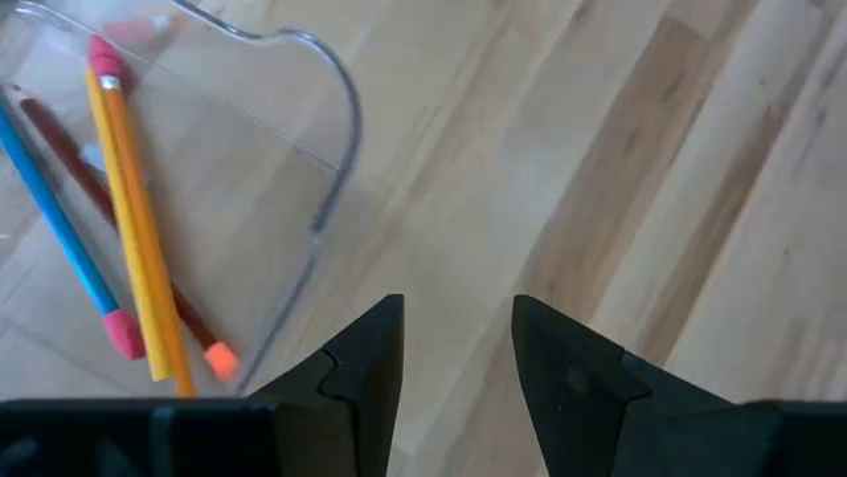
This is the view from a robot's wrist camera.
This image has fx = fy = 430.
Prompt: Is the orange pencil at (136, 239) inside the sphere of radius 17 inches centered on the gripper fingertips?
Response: yes

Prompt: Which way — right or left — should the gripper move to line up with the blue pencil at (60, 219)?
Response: left

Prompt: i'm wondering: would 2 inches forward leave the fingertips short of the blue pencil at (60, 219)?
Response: yes

